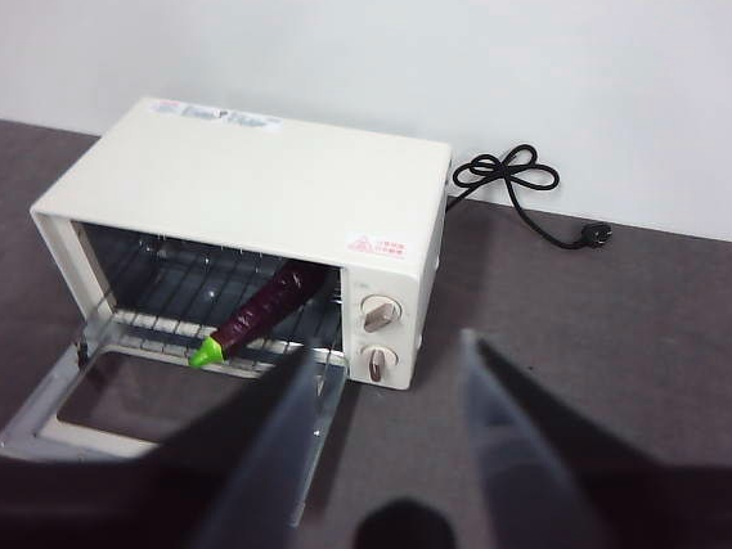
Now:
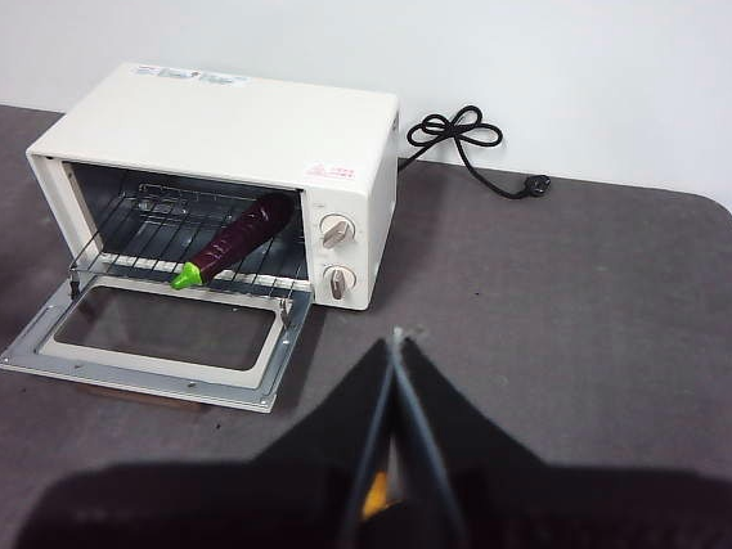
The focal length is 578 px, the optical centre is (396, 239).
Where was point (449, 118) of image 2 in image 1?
[500, 158]
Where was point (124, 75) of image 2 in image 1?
[144, 112]
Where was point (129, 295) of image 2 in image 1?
[143, 361]
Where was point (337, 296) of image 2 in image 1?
[376, 378]
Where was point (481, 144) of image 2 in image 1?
[535, 187]
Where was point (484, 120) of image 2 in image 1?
[539, 160]
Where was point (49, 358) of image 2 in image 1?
[50, 443]
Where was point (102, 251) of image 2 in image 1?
[115, 308]
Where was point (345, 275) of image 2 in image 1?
[386, 356]
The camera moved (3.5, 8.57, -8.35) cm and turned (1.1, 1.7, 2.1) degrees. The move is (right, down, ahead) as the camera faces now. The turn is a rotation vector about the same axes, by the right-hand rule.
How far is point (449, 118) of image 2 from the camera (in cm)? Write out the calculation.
Same point in image 1: (500, 158)
Lens distortion: small
Corrected for the turn = (500, 158) rotated by (-1.1, -1.7, -2.1) degrees = (479, 166)
Parallax in y = 166 − 118 = 48 px
Pixels from centre = 166 − 239 = -73 px
Depth = (focal length × move down − pixels from centre × move ahead) / parallax = (578 × 8.57 − (-73) × (-8.35)) / 48 = (4953.46 − 609.55) / 48 = 4343.91 / 48 = 90.5 cm
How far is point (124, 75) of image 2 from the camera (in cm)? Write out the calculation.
Same point in image 1: (144, 112)
Lens distortion: small
Corrected for the turn = (144, 112) rotated by (-1.1, -1.7, -2.1) degrees = (120, 132)
Parallax in y = 132 − 75 = 57 px
Pixels from centre = 132 − 239 = -107 px
Depth = (focal length × move down − pixels from centre × move ahead) / parallax = (578 × 8.57 − (-107) × (-8.35)) / 57 = (4953.46 − 893.45) / 57 = 4060.01 / 57 = 71.2 cm
